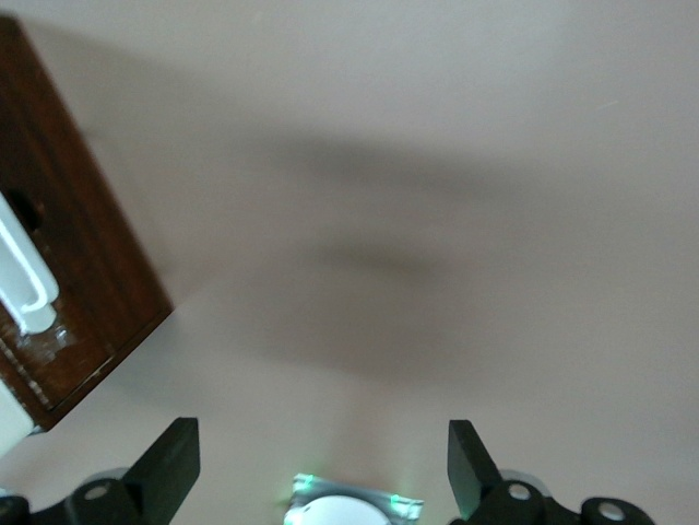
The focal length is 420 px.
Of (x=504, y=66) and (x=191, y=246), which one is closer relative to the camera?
(x=504, y=66)

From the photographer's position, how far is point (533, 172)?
16.59 inches

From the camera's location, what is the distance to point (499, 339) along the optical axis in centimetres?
51.5

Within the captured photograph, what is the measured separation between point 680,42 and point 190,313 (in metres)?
0.591

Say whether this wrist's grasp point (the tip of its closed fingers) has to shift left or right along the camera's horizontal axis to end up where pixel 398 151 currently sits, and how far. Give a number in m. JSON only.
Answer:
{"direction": "right", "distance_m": 0.058}

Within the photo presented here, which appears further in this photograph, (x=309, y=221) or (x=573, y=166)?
(x=309, y=221)

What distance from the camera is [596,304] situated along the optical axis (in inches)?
18.78

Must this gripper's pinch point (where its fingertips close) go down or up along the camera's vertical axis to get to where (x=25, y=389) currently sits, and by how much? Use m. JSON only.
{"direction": "down", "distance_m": 0.054}

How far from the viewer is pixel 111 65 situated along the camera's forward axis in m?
0.432

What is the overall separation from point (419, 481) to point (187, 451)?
60.0 cm

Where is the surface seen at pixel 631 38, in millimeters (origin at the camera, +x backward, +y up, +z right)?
(-361, 196, 239)

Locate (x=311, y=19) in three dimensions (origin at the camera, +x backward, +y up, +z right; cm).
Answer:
(-38.7, 22.9, -3.7)

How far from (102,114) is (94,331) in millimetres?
234

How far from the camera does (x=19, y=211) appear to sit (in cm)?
38.9

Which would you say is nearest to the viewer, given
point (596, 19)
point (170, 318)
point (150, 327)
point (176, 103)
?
point (596, 19)

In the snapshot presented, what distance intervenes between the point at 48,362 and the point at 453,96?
0.454 metres

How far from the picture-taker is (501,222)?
0.449 m

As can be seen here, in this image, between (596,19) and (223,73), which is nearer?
(596,19)

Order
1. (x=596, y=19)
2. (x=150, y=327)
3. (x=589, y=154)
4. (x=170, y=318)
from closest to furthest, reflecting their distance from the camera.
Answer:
1. (x=596, y=19)
2. (x=589, y=154)
3. (x=150, y=327)
4. (x=170, y=318)

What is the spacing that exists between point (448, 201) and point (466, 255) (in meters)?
0.066

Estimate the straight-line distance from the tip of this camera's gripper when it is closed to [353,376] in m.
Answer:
0.421

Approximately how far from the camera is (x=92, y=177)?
478 mm

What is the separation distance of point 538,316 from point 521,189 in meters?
0.157

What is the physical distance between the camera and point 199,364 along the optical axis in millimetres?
604

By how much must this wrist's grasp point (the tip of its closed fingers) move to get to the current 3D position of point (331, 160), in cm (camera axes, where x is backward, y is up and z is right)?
(-28.1, 16.6, -1.0)

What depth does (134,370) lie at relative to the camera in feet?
2.054

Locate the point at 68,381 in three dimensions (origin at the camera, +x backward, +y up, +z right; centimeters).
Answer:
(-40.4, -10.8, -27.3)
